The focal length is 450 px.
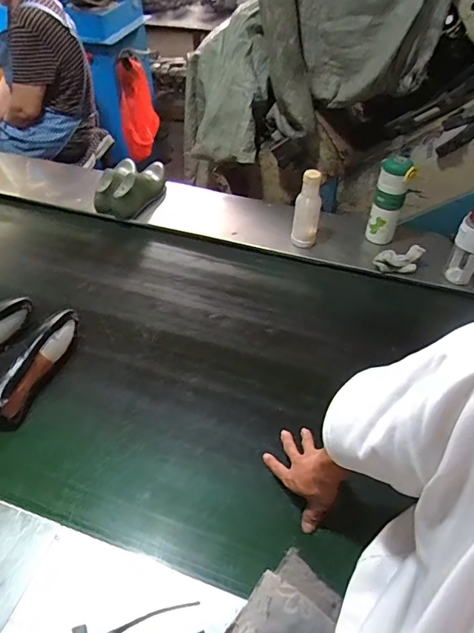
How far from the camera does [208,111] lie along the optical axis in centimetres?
150.4

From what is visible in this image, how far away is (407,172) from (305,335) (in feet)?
1.55

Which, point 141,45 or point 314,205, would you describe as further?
point 141,45

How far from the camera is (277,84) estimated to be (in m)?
1.32

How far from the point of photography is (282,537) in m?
0.75

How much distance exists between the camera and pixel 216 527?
759 mm

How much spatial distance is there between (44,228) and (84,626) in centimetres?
100.9

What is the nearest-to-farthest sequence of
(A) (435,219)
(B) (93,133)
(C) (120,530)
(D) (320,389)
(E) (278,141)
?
(C) (120,530), (D) (320,389), (A) (435,219), (E) (278,141), (B) (93,133)

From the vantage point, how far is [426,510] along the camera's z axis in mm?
292

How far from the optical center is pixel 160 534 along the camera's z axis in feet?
2.46

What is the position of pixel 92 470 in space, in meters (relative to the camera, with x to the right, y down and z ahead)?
(-0.259, 0.275, 0.820)

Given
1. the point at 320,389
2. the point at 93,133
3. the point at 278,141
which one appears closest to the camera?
the point at 320,389

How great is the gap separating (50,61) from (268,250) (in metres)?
1.09

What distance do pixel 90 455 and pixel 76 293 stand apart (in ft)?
1.46

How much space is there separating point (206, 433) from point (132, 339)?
0.29 m

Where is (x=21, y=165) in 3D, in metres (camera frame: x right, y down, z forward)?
(-1.112, -0.783, 2.300)

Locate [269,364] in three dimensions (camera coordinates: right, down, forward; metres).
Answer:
(0.071, 0.104, 0.992)

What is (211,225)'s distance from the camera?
126.3 cm

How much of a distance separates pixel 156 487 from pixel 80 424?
0.668ft

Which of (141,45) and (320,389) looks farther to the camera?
(141,45)

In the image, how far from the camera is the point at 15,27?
147.0 centimetres

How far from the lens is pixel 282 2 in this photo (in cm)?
113.9

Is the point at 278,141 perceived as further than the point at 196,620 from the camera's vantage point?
Yes
